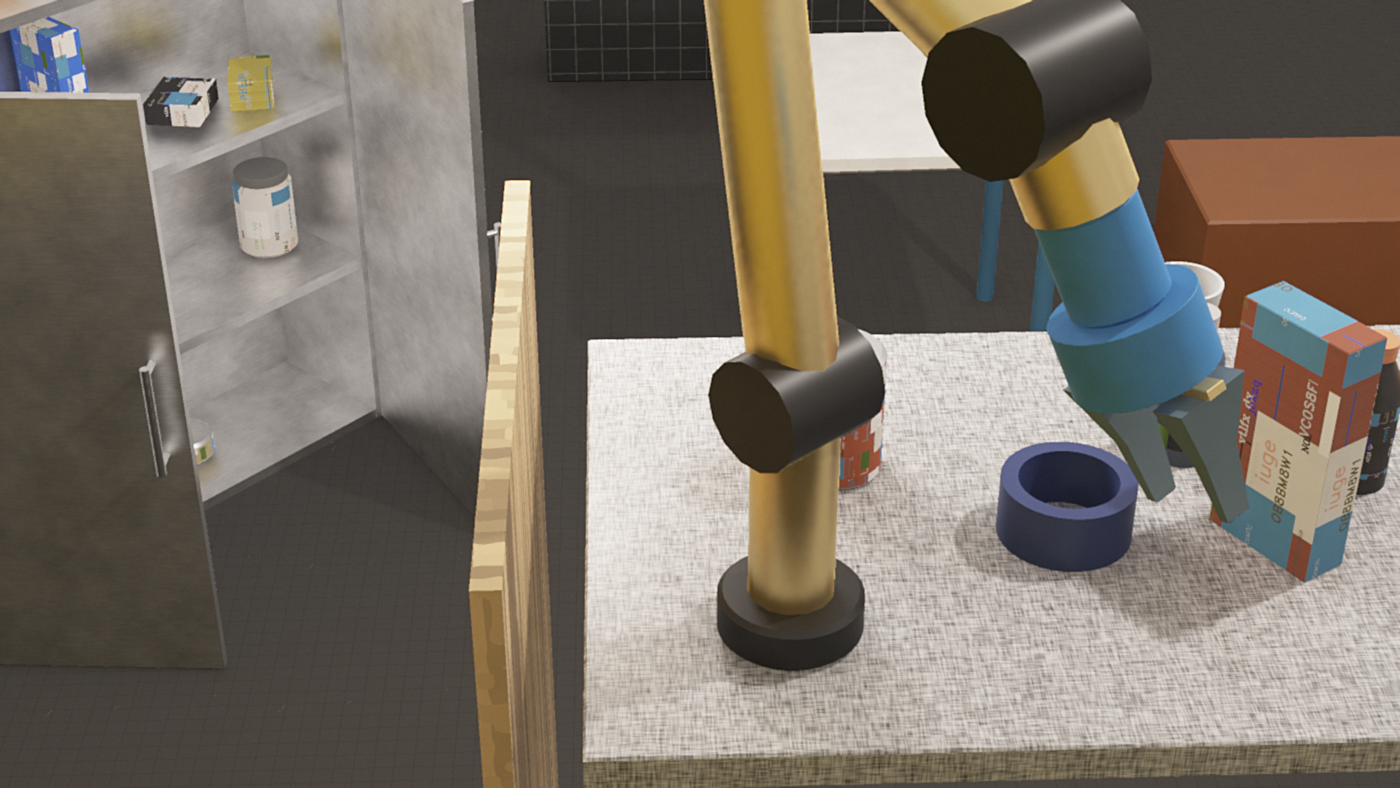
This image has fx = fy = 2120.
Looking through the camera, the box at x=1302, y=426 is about 1.50 m away.
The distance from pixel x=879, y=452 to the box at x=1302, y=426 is 0.33 m.
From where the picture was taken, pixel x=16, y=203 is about 2.31 m away.
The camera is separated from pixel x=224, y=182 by 3.02 m.
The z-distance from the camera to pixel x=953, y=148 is 1.08 m.
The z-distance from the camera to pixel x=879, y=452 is 1.65 m.
